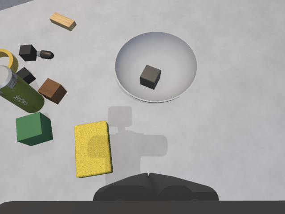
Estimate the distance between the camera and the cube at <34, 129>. 16.2 inches
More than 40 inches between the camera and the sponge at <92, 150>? no
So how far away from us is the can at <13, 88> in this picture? 15.1 inches
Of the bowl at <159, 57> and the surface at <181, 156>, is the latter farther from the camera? no
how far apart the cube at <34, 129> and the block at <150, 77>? 10.9 inches
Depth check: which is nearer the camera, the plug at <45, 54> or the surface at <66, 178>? the surface at <66, 178>
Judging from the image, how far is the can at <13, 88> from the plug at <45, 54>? 6.8 inches
